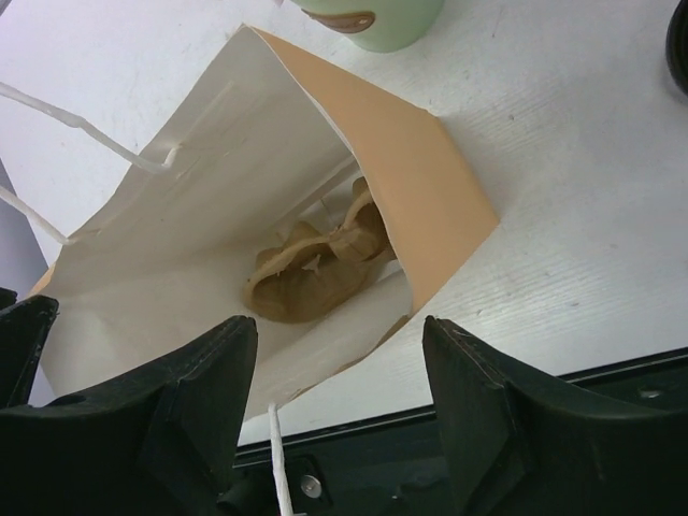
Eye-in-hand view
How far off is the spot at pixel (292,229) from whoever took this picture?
Around 42.5cm
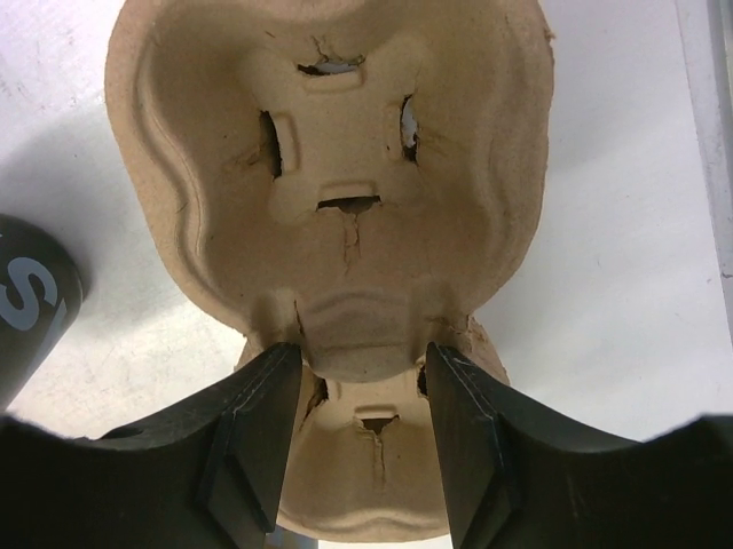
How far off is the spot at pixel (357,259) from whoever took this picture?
Around 14.5cm
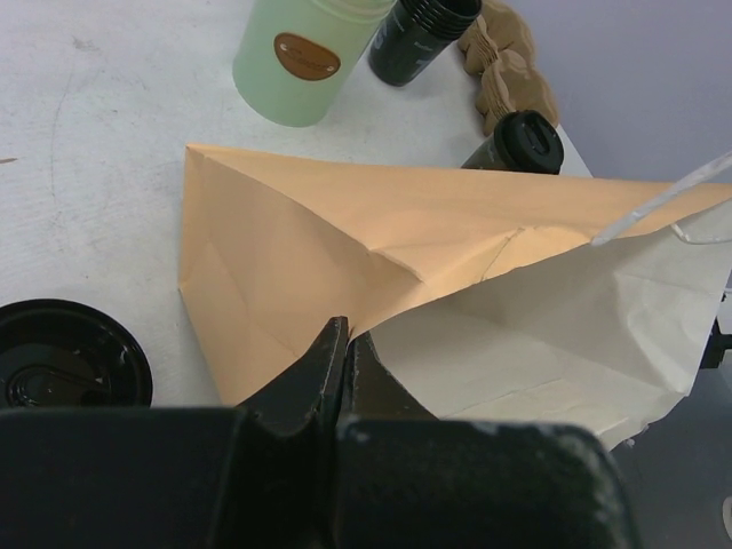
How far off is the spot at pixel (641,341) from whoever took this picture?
Around 24.7cm
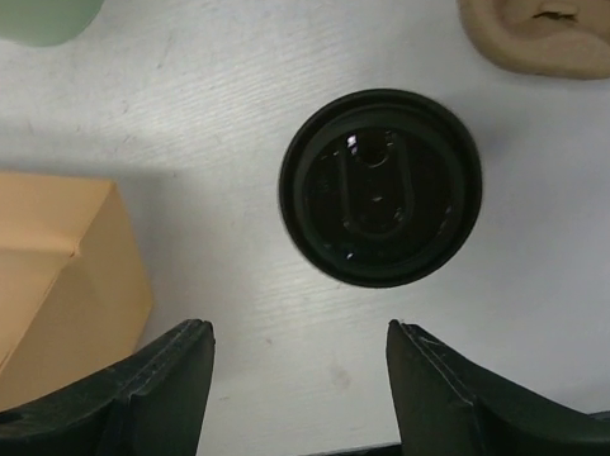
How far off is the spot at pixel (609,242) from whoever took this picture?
Around 30.5cm
